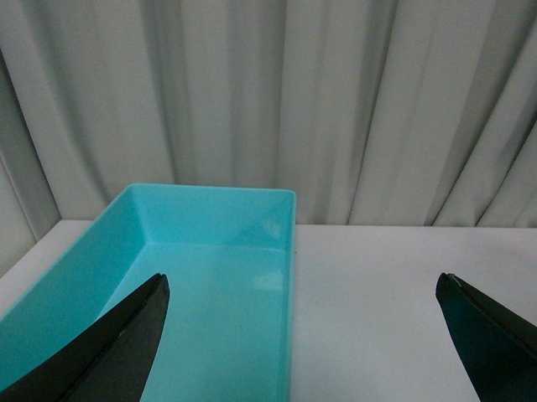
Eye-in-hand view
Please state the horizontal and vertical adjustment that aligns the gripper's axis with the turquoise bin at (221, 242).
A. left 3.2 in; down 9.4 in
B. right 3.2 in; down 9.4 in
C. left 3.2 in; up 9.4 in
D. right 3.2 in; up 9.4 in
A.
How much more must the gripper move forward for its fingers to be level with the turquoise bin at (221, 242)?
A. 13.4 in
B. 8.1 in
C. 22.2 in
A.
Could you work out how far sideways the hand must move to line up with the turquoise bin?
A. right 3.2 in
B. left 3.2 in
B.
